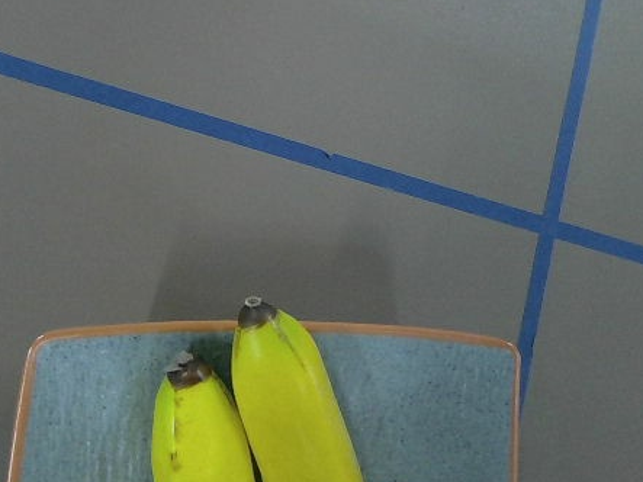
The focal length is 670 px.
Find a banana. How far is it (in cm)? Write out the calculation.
Location: (283, 389)
Edges: (243, 418), (331, 389)
Size in pixels = √((331 − 243)² + (418 − 389)²) = 93 px
True size ≈ 3.6 cm
Depth = focal length × true size / size in pixels = 670 × 3.6 / 93 = 25.9 cm
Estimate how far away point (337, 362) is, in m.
0.290
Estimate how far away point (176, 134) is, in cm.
33.7
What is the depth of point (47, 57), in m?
0.326
